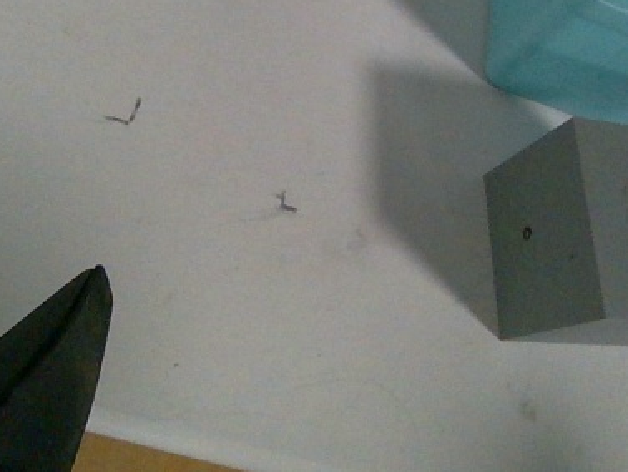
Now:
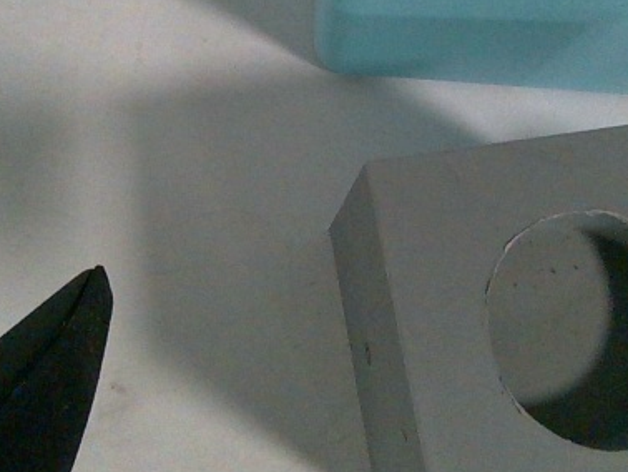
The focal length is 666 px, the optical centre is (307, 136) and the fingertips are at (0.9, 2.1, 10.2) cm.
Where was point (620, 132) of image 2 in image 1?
out of view
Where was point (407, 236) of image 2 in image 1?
[590, 157]
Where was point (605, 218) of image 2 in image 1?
out of view
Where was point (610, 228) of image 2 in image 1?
out of view
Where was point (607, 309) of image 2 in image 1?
out of view
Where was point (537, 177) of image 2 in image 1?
out of view
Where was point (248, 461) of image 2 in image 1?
[430, 293]
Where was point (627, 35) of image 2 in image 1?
out of view
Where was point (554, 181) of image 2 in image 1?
out of view
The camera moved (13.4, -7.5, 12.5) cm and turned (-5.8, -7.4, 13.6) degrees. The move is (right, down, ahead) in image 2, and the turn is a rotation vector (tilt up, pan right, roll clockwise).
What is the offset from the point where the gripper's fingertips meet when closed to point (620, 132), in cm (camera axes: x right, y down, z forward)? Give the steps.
Same point in image 1: out of view, so can't triangulate
Depth by eye ≈ 15.9 cm
Right of the camera = (x - centre x) * depth / focal length = (620 - 307) * 15.9 / 666 = 7.5 cm
Down from the camera = (y - centre y) * depth / focal length = (132 - 136) * 15.9 / 666 = -0.1 cm
From the fingertips = (right, down, depth) - fingertips = (7.5, -0.1, 15.9) - (0.9, 2.1, 10.2) = (6.6, -2.2, 5.7) cm
If I closed now, would that point be between the fingertips? no
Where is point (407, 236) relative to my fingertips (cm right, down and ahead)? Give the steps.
Same point in image 1: (590, 157)
Lens distortion: small
Corrected for the turn = (590, 157) rotated by (5.8, 7.4, -13.6) degrees = (688, 6)
Disparity in x = 688 - 407 = 281 px
Pixels from centre = 688 - 307 = 381 px
Depth = (focal length * move right - pixels from centre * move ahead) / disparity = (666 * 13.4 - 381 * 12.5) / 281 = (8924.4 - 4762.5) / 281 = 4161.9 / 281 = 14.8 cm
Right of the camera = (x - centre x) * depth / focal length = (407 - 307) * 14.8 / 666 = 2.2 cm
Down from the camera = (y - centre y) * depth / focal length = (236 - 136) * 14.8 / 666 = 2.2 cm
From the fingertips = (right, down, depth) - fingertips = (2.2, 2.2, 14.8) - (0.9, 2.1, 10.2) = (1.3, 0.1, 4.6) cm
If I closed now, would that point be between the fingertips? no
